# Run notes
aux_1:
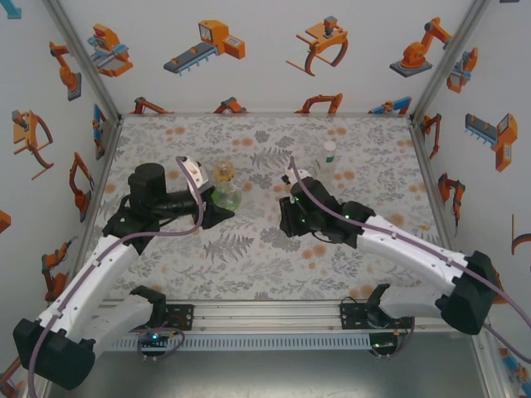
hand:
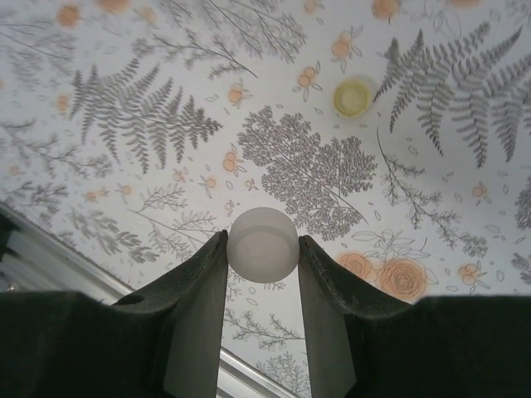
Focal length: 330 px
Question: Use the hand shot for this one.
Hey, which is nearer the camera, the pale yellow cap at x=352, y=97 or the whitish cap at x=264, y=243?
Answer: Between the pale yellow cap at x=352, y=97 and the whitish cap at x=264, y=243, the one that comes first in depth is the whitish cap.

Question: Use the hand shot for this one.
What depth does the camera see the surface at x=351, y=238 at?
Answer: The depth of the surface at x=351, y=238 is 279mm.

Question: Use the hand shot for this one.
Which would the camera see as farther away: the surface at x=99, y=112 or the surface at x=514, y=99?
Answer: Of the two, the surface at x=99, y=112 and the surface at x=514, y=99, the farther is the surface at x=99, y=112.

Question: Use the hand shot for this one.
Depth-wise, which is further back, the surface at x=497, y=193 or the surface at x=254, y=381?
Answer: For the surface at x=497, y=193 versus the surface at x=254, y=381, the deeper object is the surface at x=254, y=381.

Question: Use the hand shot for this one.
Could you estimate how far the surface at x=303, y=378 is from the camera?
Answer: The distance from the camera to the surface at x=303, y=378 is 306mm.

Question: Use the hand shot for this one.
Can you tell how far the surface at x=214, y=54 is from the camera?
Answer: From where the picture was taken, the surface at x=214, y=54 is about 283mm away.

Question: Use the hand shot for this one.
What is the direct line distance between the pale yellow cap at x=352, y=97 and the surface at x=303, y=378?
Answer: Measured in 3D, the distance from the pale yellow cap at x=352, y=97 to the surface at x=303, y=378 is 258mm.

